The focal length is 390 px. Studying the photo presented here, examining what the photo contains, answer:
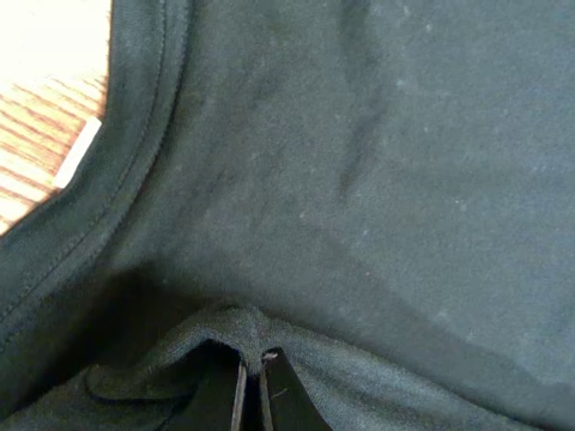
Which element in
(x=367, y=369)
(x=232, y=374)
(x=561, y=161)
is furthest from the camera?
(x=561, y=161)

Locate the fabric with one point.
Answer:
[227,326]

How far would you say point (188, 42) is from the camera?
14.1 cm

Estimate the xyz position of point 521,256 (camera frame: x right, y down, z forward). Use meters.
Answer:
(0.114, 0.020, 0.200)

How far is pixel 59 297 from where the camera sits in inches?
5.10

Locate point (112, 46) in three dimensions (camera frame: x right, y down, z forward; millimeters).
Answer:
(-63, -61, 134)

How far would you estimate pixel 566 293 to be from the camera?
210 millimetres

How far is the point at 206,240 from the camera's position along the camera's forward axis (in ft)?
0.481

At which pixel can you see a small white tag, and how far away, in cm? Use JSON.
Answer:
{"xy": [79, 152], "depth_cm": 13.2}

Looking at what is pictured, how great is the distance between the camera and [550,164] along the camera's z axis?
203 mm

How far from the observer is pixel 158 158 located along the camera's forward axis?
14.0 cm

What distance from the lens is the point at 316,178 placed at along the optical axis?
161 mm

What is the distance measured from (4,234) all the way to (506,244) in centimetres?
21.5

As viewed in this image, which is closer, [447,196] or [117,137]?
[117,137]

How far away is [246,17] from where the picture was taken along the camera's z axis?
0.149 meters

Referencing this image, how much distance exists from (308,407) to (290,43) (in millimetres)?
136

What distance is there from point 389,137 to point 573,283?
13.0 cm

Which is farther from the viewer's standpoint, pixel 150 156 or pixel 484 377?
pixel 484 377

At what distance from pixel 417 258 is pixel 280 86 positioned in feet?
0.313
